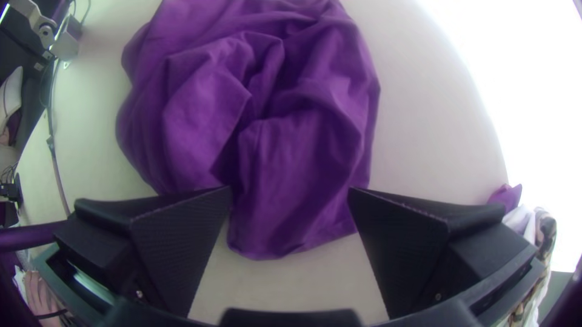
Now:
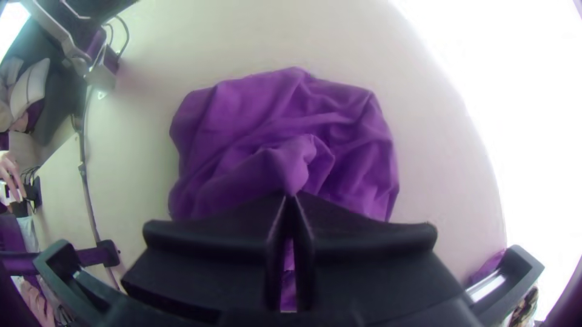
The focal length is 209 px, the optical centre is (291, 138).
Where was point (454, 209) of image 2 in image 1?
[448, 130]
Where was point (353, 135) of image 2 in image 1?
[313, 24]
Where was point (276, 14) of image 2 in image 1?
out of view
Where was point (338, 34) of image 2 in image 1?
out of view
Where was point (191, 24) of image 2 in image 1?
out of view
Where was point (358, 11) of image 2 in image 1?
out of view
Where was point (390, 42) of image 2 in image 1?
out of view
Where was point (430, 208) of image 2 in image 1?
[421, 127]
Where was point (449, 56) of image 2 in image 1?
out of view
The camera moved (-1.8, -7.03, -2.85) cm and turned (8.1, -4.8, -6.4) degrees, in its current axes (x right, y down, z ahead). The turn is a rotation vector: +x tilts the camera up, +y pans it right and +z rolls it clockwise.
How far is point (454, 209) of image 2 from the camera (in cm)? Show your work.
Match in image 1: (448, 130)
Lens distortion: too large to triangulate
Estimated depth ≈ 26.1 cm
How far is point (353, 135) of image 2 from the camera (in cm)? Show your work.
Match in image 1: (313, 24)
Lens distortion: too large to triangulate
Estimated depth ≈ 20.1 cm
